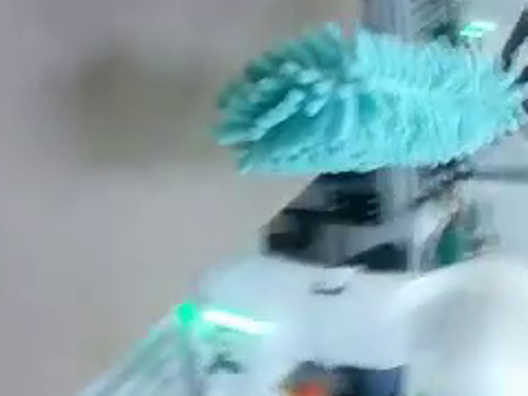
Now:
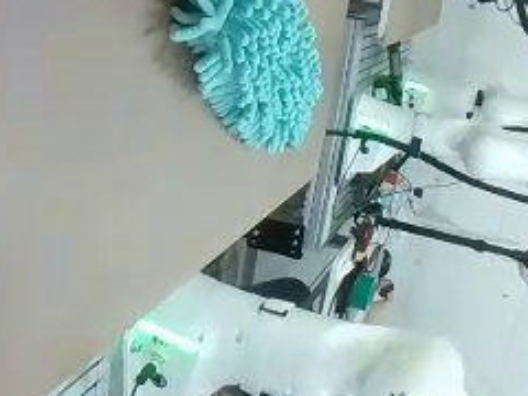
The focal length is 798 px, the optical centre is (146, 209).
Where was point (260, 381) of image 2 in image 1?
[331, 354]
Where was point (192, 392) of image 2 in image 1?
[267, 374]
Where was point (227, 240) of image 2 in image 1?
[260, 215]
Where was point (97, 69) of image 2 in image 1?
[60, 71]
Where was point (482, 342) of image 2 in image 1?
out of view
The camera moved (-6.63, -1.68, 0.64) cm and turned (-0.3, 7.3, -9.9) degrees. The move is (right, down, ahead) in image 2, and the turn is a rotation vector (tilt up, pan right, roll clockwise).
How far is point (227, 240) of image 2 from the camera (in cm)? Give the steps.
Match in image 1: (260, 215)
Lens distortion: small
Corrected for the turn = (260, 215) rotated by (0.3, -7.3, 9.9) degrees = (156, 221)
Parallax in x = 156 - 227 = -71 px
Pixels from centre = 156 - 146 = 10 px
Depth = (focal length × move right - pixels from centre × move ahead) / parallax = (798 × (-6.63) - 10 × 0.64) / (-71) = (-5290.74 - 6.4) / (-71) = -5297.14 / (-71) = 74.6 cm
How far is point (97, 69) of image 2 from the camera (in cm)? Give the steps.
Match in image 1: (60, 71)
Lens distortion: small
Corrected for the turn = (60, 71) rotated by (0.3, -7.3, 9.9) degrees = (-18, 42)
Parallax in x = -18 - 97 = -115 px
Pixels from centre = -18 - 146 = -164 px
Depth = (focal length × move right - pixels from centre × move ahead) / parallax = (798 × (-6.63) - (-164) × 0.64) / (-115) = (-5290.74 - (-104.96)) / (-115) = -5185.78 / (-115) = 45.1 cm
